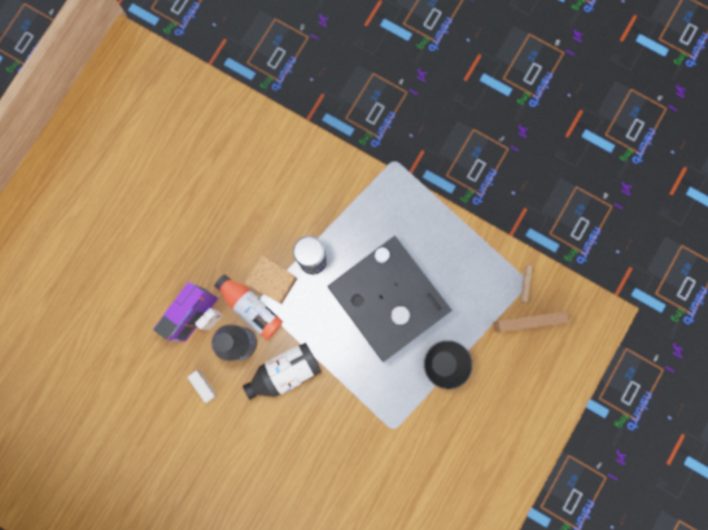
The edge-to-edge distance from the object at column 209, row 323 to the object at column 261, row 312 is 0.022 metres.
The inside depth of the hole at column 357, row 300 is 0.018 metres.
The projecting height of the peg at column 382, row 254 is 0.015 metres.
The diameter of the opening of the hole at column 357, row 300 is 0.022 metres.
